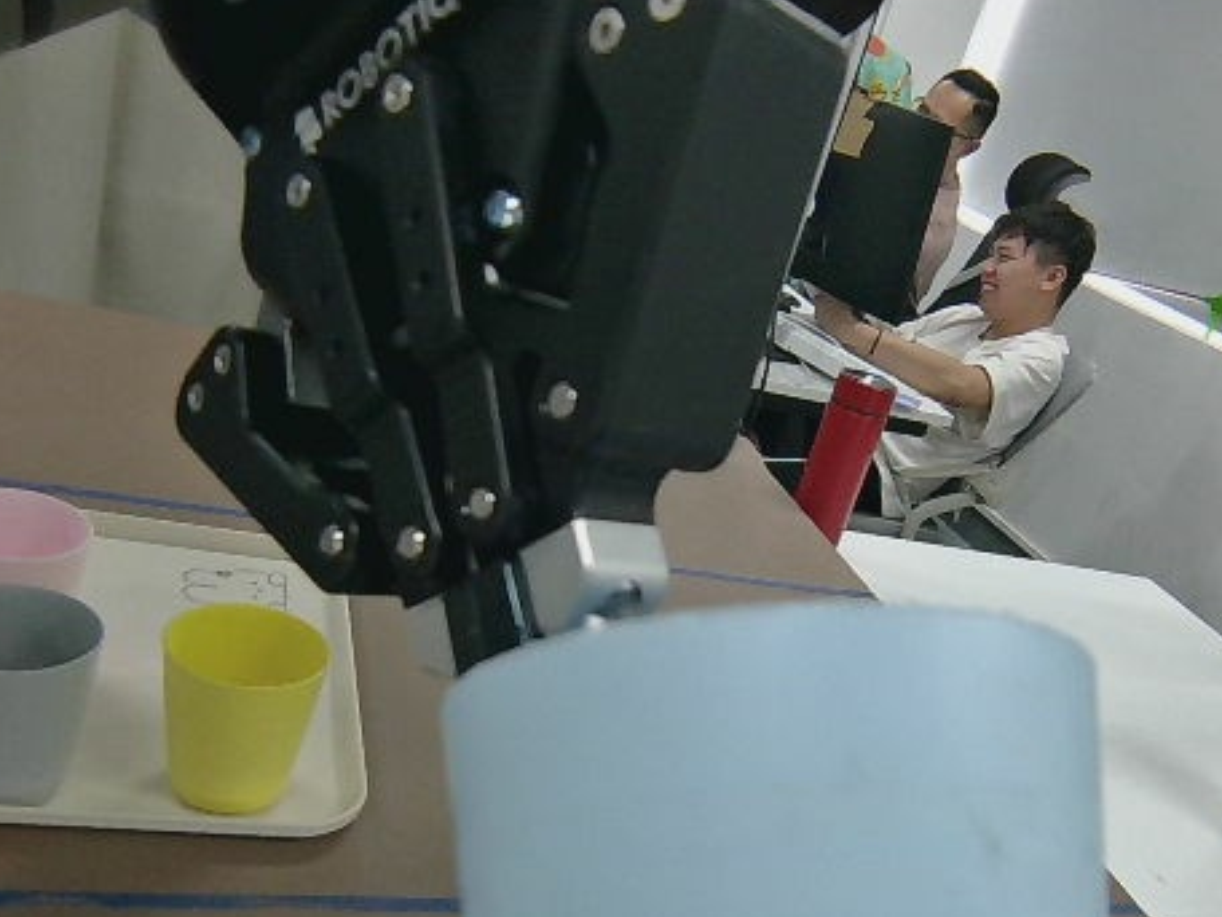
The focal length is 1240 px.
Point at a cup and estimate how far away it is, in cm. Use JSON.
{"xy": [4, 752], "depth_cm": 54.6}
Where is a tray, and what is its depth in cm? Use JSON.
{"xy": [154, 567], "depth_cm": 78.7}
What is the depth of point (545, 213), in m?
0.172
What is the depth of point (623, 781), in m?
0.106
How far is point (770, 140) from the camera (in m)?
0.160
